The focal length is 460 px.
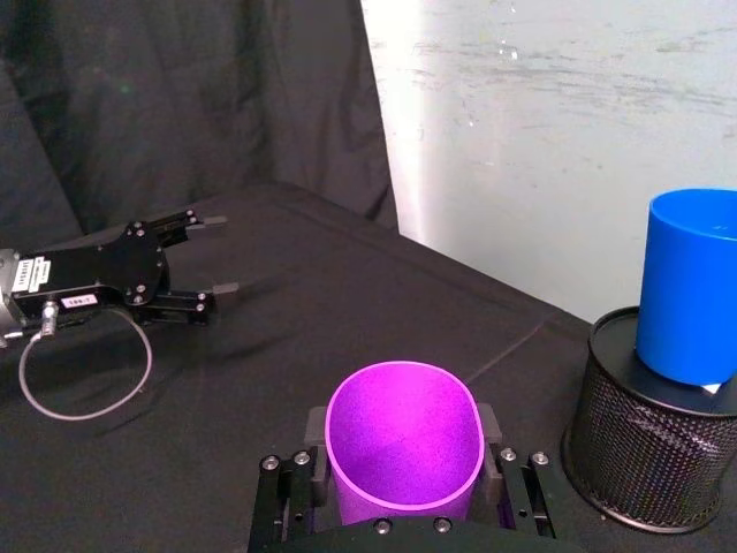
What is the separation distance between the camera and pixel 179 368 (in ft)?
1.342

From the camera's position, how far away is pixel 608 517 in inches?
10.27

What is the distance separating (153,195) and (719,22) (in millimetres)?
793

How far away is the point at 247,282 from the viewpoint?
53.0cm

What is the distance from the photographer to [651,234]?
0.677 ft

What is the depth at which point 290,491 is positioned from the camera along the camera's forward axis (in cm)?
13.3

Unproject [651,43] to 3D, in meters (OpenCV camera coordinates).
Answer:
(0.332, -0.274, 0.526)

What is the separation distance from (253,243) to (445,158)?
45.3 cm

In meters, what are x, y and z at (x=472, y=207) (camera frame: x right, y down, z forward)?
(0.204, -0.135, 0.882)

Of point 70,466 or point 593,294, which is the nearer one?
point 70,466

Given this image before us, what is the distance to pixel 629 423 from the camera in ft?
0.748

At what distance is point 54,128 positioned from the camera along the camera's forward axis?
644mm

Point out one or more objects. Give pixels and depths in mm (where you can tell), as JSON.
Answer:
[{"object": "purple cup", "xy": [401, 444], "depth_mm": 173}, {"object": "blue cup", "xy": [691, 288], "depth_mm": 193}, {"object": "mesh holder", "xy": [633, 449]}]

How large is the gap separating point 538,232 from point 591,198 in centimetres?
11.9

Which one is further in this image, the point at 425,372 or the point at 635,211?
the point at 635,211

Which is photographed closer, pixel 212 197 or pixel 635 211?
pixel 635 211

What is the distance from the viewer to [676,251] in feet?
0.628

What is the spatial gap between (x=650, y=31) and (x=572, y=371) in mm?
428
